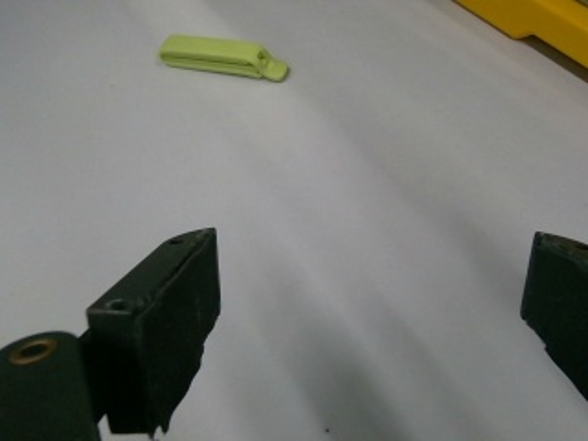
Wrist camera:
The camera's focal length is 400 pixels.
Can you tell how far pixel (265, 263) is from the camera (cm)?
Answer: Around 15.3cm
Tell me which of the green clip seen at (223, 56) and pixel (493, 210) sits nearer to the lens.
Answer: Pixel (493, 210)
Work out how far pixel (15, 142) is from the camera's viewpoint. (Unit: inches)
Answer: Around 7.8in
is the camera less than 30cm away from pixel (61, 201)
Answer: Yes
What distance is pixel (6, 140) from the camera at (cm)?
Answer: Around 19.9cm
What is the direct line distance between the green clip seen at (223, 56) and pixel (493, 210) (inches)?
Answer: Around 5.7in
